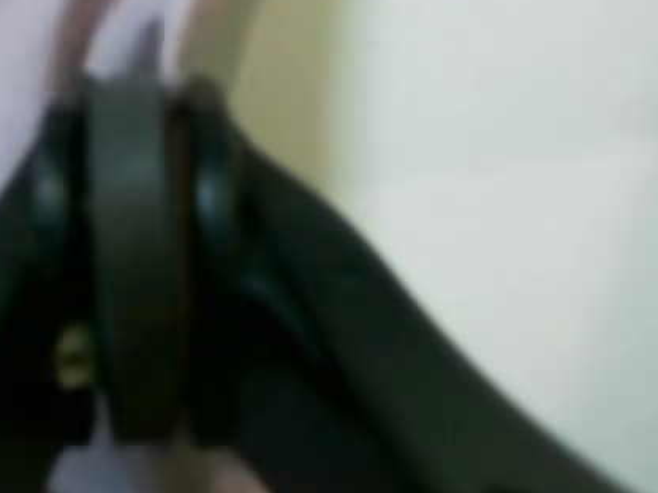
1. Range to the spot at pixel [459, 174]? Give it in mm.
The depth is 147 mm.
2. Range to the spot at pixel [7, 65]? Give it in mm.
The depth is 119 mm.
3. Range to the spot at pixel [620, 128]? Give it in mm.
The depth is 153 mm.
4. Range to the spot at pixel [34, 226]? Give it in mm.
The depth is 87 mm.
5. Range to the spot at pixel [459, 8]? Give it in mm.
The depth is 144 mm.
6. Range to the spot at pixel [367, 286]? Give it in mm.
The depth is 84 mm.
